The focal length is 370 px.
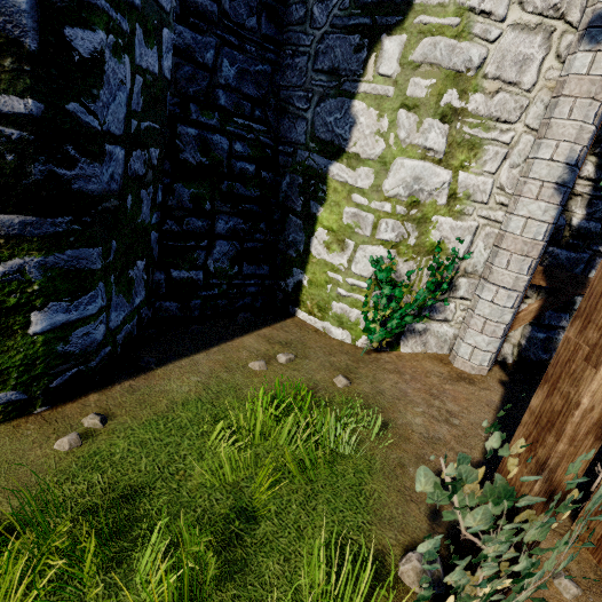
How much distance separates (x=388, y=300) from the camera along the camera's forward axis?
5614 mm

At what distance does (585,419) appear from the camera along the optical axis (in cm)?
196

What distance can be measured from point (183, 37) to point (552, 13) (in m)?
4.77

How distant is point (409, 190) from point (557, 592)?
443 centimetres

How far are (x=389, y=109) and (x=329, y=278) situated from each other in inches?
102

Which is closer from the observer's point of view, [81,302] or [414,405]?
[81,302]

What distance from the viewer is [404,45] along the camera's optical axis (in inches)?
179

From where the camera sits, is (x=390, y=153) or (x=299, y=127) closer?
(x=390, y=153)

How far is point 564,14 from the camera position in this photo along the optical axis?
420 cm

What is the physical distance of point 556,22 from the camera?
4.23 meters

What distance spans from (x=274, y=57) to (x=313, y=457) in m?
5.97

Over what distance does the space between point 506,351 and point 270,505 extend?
4583 mm

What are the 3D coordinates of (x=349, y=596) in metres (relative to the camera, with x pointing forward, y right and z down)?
(2.51, 0.34, 2.01)

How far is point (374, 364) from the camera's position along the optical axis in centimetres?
550

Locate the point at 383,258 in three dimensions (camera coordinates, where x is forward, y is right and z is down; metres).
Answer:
(5.39, 1.26, -0.64)

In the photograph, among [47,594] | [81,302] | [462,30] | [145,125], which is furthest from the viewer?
[462,30]

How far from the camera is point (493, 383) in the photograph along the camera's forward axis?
17.3 feet

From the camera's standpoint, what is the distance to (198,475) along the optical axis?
10.5 ft

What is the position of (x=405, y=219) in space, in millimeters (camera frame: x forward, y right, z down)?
(5139, 1525, -1176)

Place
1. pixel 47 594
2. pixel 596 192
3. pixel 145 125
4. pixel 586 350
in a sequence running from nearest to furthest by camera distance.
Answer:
pixel 586 350 < pixel 47 594 < pixel 145 125 < pixel 596 192

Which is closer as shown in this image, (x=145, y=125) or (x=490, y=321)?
(x=145, y=125)

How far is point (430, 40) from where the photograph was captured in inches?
173

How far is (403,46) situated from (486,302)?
11.9 ft
